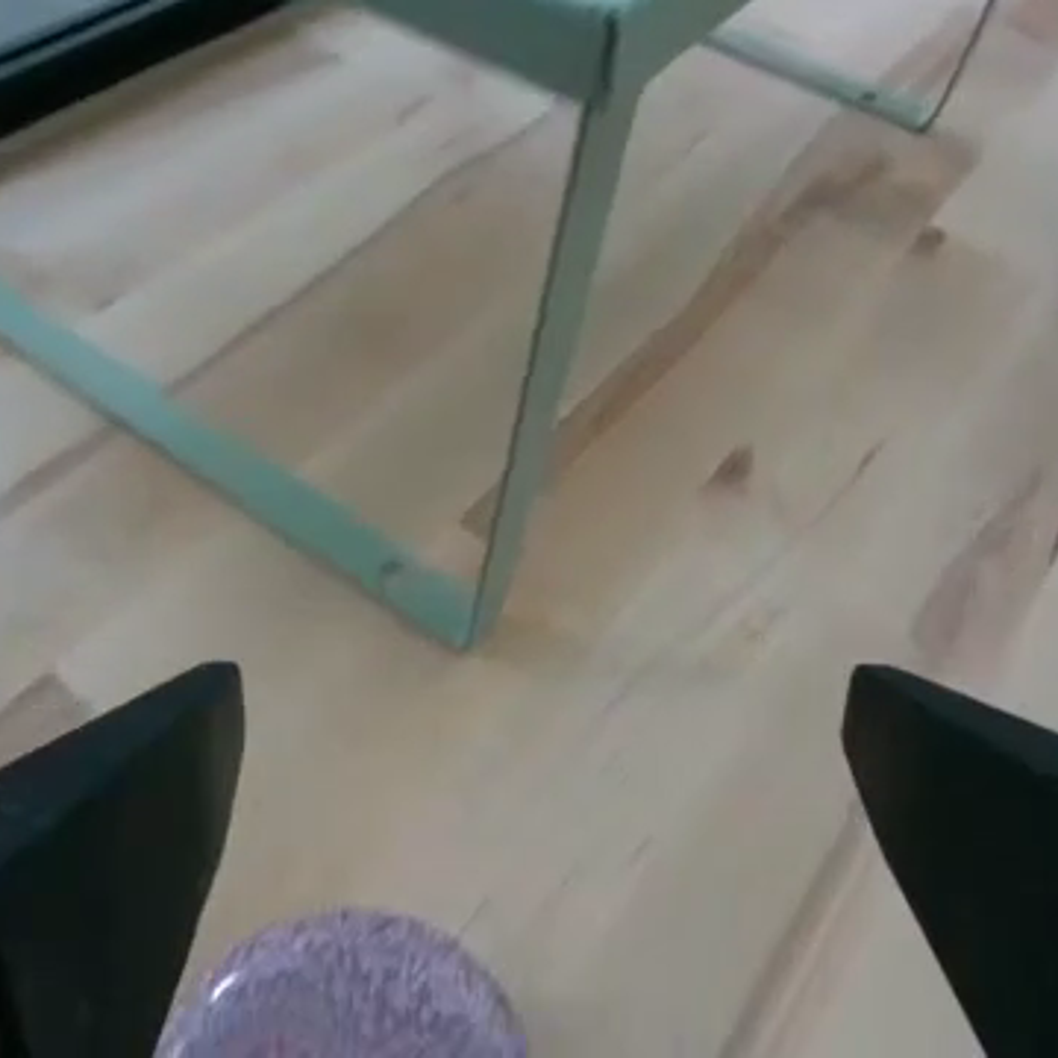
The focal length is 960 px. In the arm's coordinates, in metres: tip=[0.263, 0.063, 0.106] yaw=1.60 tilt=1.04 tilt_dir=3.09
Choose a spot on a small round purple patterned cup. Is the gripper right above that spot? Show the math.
Small round purple patterned cup: pixel (354, 983)
Going straight down, the gripper lands at: (462, 926)
Offset right in the image ≈ -0.018 m
Offset up in the image ≈ -0.011 m
Image right, in the arm's axes = (cos(yaw), sin(yaw)) = (cos(1.60), sin(1.60)) = (-0.029, 1.000)
Image up, in the arm's axes = (-sin(yaw), cos(yaw)) = (-1.000, -0.029)
Move = offset right × image right + offset up × image up = -0.018 × (-0.029, 1.000) + (-0.011) × (-1.000, -0.029) = (0.012, -0.018) m
Goal = tip + move = (0.263, 0.063) + (0.012, -0.018) = (0.275, 0.045) m
Length of the move = √(0.012² + (-0.018)²) = 0.022 m
Lined up (within 0.02 m)? 0.022 ≥ 0.02, so no
